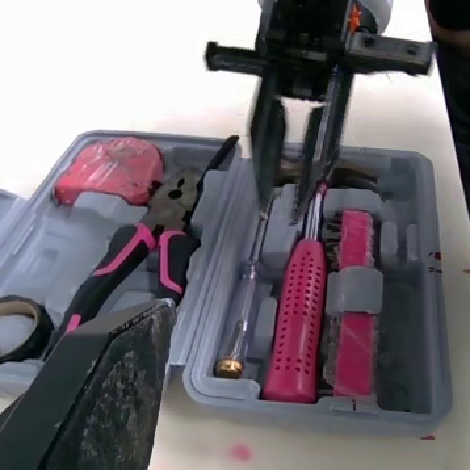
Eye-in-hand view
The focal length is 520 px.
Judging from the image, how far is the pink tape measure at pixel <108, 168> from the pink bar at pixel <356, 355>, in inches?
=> About 8.0 inches
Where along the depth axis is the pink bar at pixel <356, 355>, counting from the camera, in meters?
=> About 0.239 meters
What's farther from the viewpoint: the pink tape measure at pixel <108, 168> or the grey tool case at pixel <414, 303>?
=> The pink tape measure
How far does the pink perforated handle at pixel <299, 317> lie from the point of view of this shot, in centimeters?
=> About 24.8 centimeters
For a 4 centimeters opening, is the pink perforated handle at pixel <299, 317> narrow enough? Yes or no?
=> Yes
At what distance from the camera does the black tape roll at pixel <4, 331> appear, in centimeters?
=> About 24.5 centimeters
